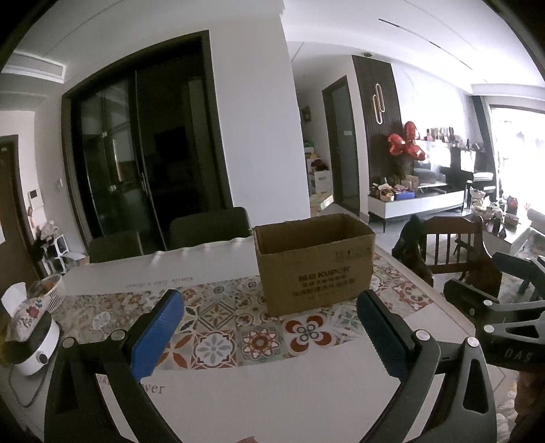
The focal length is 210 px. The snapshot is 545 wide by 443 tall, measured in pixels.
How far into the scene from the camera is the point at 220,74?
118.1cm

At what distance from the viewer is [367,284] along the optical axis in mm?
407

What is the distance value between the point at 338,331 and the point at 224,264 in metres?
0.413

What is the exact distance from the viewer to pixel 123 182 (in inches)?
57.07

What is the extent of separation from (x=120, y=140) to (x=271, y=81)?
132.8 centimetres

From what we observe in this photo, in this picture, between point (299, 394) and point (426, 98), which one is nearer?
point (299, 394)

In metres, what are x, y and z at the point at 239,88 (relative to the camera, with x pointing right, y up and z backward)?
(-0.218, 1.041, -1.251)

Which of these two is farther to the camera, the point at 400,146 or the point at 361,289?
the point at 400,146

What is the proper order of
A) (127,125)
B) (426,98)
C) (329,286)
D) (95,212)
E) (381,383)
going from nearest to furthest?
(381,383) < (329,286) < (127,125) < (95,212) < (426,98)

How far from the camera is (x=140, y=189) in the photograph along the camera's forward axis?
1.500 m

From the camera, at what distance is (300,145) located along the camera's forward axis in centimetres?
147.8

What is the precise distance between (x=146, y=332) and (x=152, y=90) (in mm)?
1941

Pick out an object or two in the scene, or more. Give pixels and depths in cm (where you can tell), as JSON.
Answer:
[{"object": "patterned tablecloth", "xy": [218, 327], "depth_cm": 39.9}, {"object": "open brown cardboard box", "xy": [315, 264], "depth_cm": 36.9}, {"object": "white appliance", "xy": [34, 343]}, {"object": "white basket", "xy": [50, 289]}]

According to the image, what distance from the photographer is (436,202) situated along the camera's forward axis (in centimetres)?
227.2

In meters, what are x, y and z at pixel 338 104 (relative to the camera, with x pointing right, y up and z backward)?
(1.094, 2.032, -2.762)

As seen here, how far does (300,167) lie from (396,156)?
5.687 feet

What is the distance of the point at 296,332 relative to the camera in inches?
14.38

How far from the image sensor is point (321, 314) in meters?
0.399
